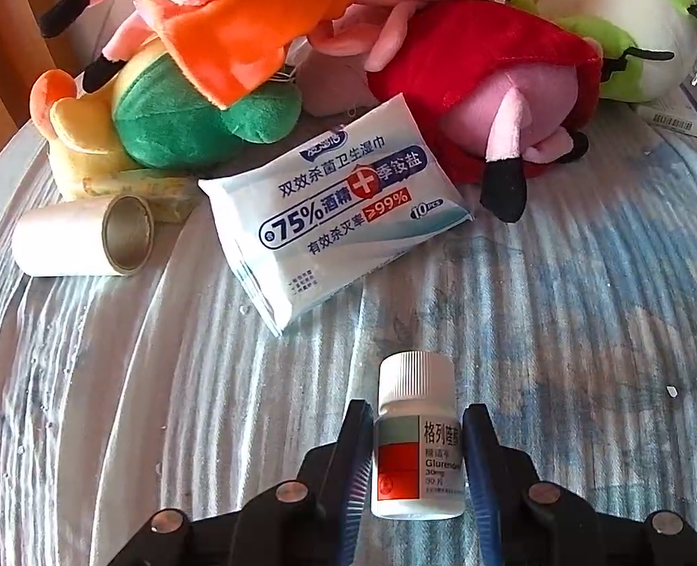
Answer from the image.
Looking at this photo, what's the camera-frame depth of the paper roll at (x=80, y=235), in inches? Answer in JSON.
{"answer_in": 7}
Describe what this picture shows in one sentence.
A black two-fingered gripper is around a small white bottle on a pale blue and white cloth, with a packet, a hollow tube and several plush toys behind it.
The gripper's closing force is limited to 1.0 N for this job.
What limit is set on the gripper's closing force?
The closing force is limited to 1.0 N.
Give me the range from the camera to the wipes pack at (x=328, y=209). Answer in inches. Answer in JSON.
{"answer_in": 6}
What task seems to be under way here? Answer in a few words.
Picking up a small bottle.
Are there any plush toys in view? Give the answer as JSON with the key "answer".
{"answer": "yes"}
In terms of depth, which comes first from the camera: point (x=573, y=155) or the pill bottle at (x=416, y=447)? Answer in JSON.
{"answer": "pill bottle at (x=416, y=447)"}
